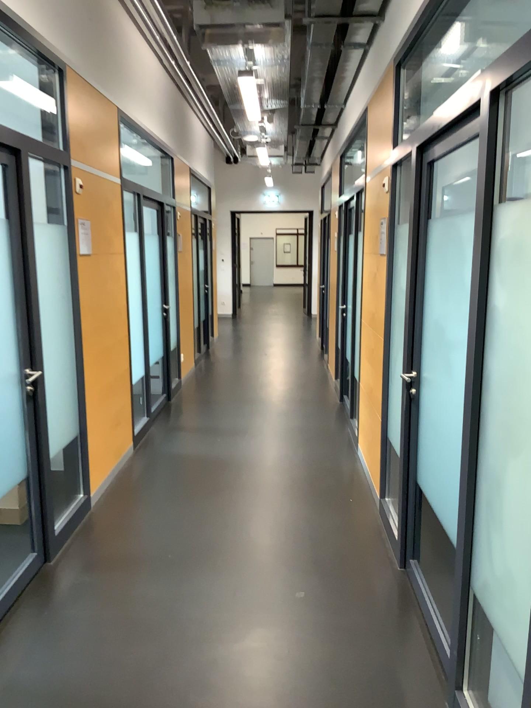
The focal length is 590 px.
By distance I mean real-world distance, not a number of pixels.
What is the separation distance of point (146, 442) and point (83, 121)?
2481 mm

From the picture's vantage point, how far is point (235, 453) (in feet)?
15.0

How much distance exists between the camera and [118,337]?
4223mm

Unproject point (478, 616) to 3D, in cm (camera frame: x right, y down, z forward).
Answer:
(67, 84, 184)

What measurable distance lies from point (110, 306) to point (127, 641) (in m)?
2.30

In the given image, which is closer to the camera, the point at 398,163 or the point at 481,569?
the point at 481,569

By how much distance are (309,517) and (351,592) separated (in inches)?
31.1

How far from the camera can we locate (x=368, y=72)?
414 centimetres

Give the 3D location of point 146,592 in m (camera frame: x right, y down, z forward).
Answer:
(-0.55, 1.15, 2.76)

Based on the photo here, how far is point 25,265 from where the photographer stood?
277 centimetres

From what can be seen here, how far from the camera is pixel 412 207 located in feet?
10.3

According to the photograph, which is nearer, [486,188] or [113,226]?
[486,188]

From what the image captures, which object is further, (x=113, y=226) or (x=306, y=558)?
(x=113, y=226)

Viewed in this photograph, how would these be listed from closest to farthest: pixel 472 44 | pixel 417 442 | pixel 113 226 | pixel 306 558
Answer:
pixel 417 442 < pixel 306 558 < pixel 472 44 < pixel 113 226

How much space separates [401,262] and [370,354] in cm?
88

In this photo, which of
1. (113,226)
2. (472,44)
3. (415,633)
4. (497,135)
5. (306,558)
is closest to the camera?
(497,135)

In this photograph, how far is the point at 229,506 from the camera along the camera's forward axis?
145 inches

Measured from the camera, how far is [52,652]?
2.36 meters

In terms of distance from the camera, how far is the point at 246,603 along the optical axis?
8.76ft

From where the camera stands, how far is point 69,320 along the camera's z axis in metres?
3.38

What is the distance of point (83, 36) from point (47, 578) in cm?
313

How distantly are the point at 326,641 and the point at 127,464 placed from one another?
2.29 metres

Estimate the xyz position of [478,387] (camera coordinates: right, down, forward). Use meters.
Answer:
(0.67, 0.13, 1.85)
